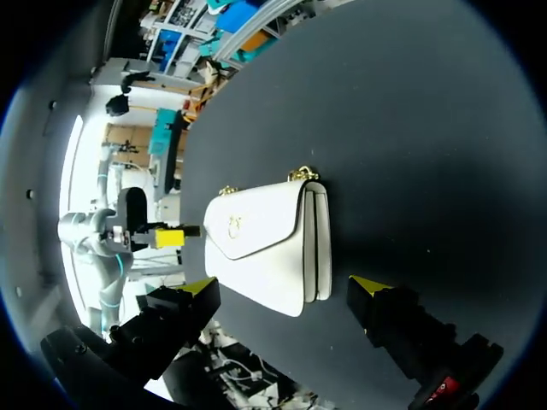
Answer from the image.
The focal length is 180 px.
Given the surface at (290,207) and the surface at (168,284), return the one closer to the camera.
surface at (290,207)

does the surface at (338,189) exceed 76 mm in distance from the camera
yep

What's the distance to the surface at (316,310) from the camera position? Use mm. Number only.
199

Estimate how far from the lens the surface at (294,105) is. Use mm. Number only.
232

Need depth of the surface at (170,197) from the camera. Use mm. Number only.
2398

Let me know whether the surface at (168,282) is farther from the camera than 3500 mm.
nope

